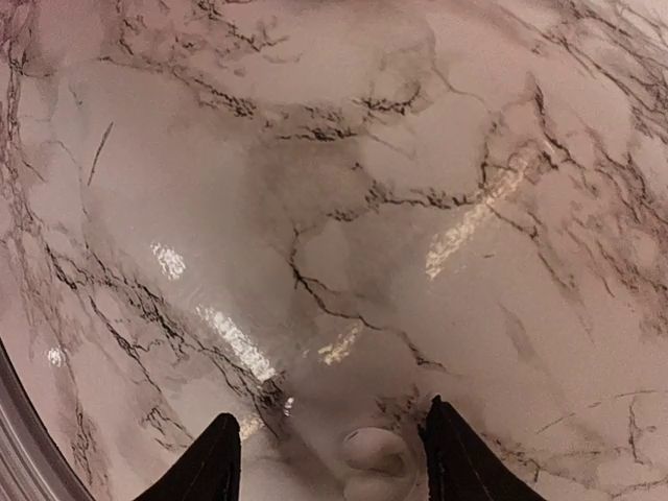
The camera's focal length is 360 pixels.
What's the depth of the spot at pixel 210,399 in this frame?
about 11.0 centimetres

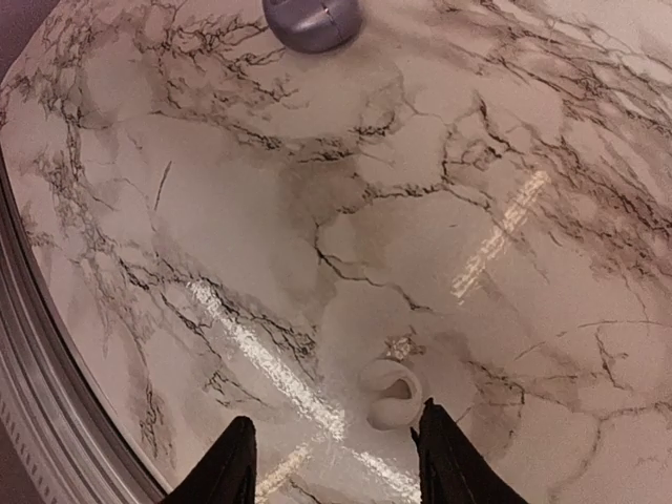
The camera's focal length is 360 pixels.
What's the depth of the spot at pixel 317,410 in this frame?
about 14.3 centimetres

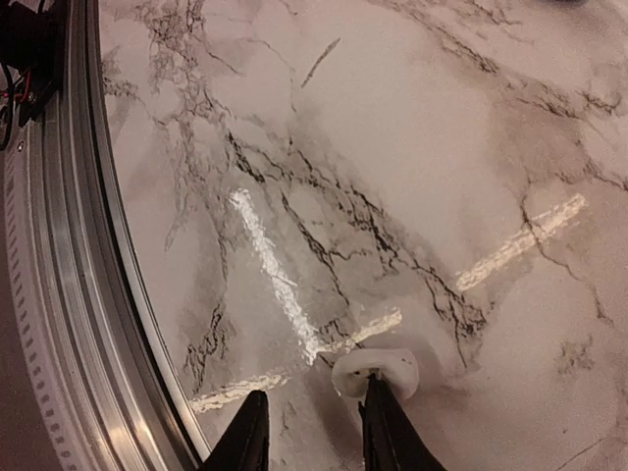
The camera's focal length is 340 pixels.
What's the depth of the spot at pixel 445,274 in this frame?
about 10.4 centimetres

